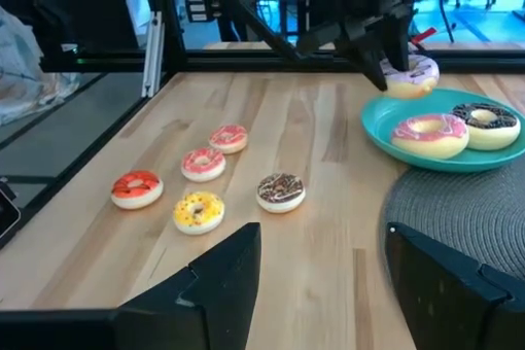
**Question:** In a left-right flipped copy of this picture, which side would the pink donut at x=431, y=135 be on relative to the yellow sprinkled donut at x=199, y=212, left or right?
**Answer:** left

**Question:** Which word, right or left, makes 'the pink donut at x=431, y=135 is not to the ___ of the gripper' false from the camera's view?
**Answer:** right

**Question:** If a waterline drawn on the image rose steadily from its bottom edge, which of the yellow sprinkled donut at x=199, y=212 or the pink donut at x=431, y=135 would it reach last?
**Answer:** the pink donut

